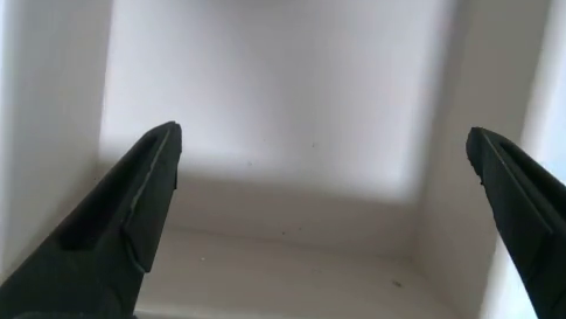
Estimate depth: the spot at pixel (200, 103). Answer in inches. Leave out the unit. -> 15.2
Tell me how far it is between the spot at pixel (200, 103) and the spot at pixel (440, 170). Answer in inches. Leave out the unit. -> 9.7
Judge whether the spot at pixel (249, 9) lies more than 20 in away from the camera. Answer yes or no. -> No.
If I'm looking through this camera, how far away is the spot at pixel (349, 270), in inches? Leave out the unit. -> 14.5
